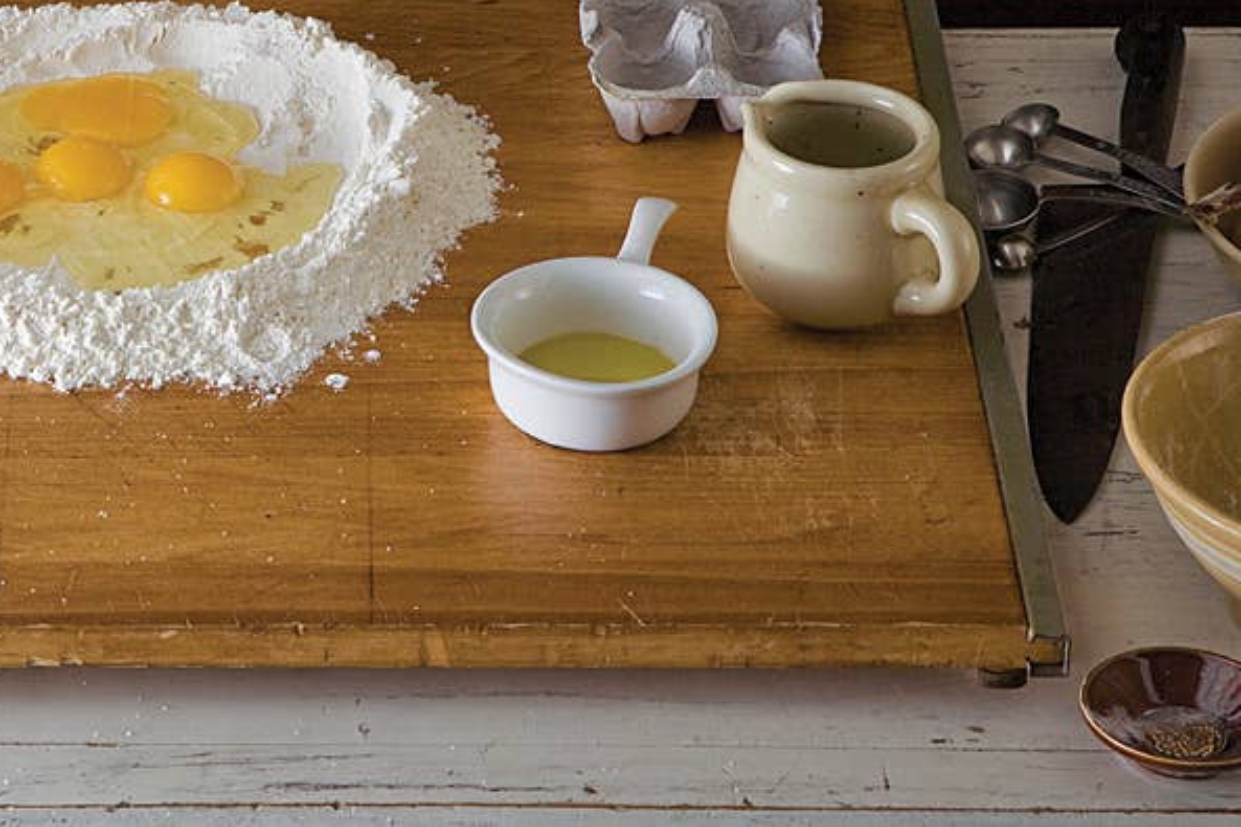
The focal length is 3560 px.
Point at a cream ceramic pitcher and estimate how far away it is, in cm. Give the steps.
Location: (846, 208)
Endpoints: (764, 95), (921, 313)
Size in pixels = √((921 − 764)² + (313 − 95)²) = 269 px
True size ≈ 12.4 cm
Depth = focal length × true size / size in pixels = 3560 × 12.4 / 269 = 164.1 cm
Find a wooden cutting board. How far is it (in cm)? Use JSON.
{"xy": [172, 478], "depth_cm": 159.9}
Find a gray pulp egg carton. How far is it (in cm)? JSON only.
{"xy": [695, 21], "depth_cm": 181.5}
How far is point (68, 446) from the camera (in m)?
1.616
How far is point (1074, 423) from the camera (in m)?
1.658
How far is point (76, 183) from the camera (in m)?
1.764
